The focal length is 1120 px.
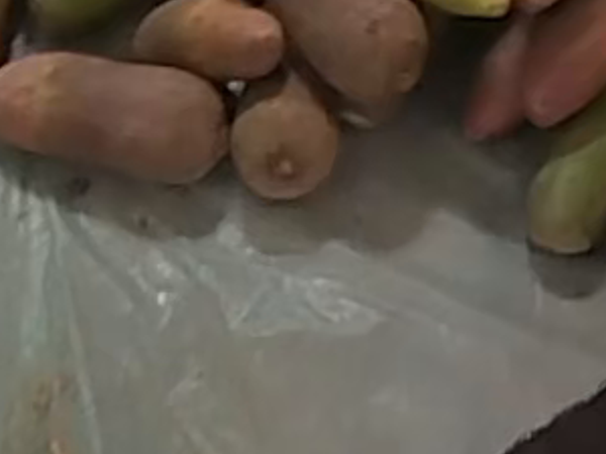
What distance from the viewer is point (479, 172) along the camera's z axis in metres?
0.744

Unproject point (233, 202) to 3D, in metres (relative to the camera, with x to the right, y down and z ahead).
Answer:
(-0.045, -0.016, 0.722)

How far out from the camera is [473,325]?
2.264ft

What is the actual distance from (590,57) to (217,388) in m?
0.298

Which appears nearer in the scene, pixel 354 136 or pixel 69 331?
pixel 69 331

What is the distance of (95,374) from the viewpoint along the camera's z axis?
66.8cm

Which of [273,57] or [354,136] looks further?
[354,136]

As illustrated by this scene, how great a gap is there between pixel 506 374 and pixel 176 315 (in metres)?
0.203

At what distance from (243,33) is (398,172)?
150 mm

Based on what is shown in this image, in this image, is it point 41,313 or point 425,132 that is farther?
point 425,132

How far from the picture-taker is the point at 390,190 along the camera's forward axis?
743 millimetres

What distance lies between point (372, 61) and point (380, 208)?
110 millimetres

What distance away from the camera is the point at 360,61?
66.7cm

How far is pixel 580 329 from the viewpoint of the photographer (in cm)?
68.5

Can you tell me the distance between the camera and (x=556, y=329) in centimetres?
68.7

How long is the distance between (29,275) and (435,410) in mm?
265

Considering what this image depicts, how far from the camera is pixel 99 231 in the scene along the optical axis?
0.720 metres

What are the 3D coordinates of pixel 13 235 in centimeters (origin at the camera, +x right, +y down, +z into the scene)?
(-18.5, 0.5, 71.5)

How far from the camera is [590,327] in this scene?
2.246 ft

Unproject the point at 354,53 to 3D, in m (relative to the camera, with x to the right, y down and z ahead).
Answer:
(0.031, -0.103, 0.666)
